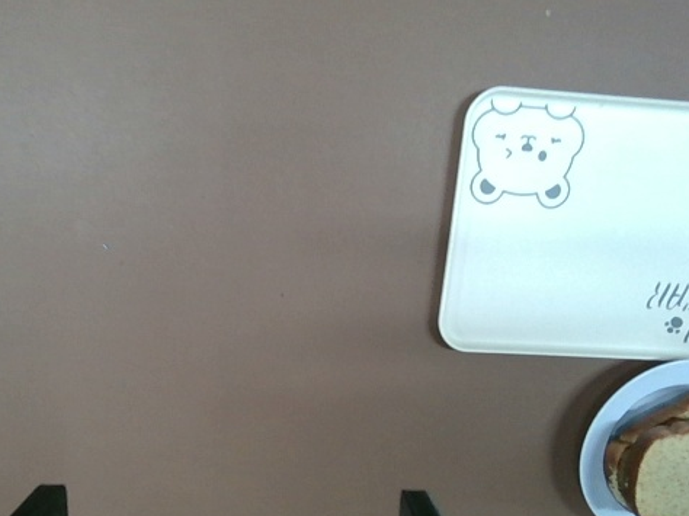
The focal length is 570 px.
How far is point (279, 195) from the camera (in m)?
0.561
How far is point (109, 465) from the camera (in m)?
0.615
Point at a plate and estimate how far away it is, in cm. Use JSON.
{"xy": [662, 384], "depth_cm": 59.9}
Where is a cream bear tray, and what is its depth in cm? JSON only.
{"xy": [590, 246], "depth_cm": 58.8}
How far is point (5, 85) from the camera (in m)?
0.526
